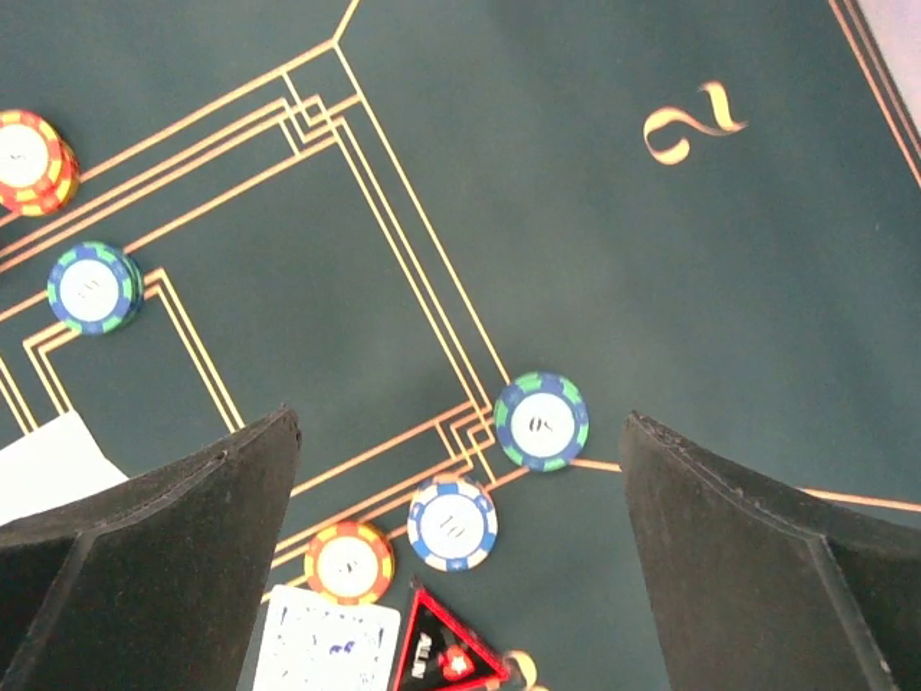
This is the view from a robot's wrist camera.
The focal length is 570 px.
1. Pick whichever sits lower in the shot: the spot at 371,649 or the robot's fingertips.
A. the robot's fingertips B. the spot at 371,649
B.
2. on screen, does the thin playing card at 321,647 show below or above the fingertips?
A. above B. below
B.
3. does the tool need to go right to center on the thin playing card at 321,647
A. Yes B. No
B.
